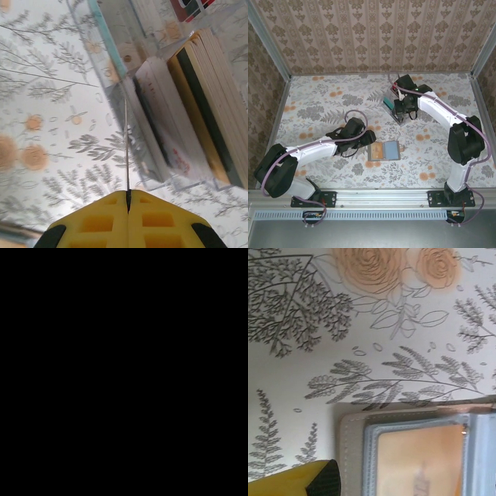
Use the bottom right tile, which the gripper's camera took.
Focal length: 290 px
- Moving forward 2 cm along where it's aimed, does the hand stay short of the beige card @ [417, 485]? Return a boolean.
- True
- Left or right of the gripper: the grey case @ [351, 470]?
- Left.
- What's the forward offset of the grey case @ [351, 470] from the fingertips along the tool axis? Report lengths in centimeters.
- About 3.1 cm.
